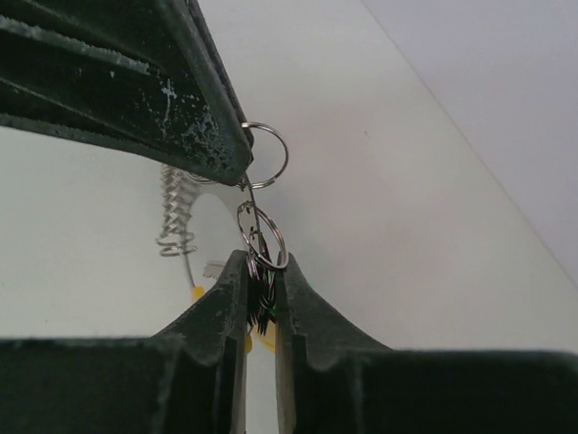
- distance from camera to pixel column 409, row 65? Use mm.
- 619 mm
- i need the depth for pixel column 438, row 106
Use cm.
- 60.9 cm
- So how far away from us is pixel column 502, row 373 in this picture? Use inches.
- 1.3 in
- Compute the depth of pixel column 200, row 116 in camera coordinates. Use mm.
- 101 mm
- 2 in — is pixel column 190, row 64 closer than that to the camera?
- no
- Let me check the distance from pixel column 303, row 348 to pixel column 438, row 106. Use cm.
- 60.8 cm
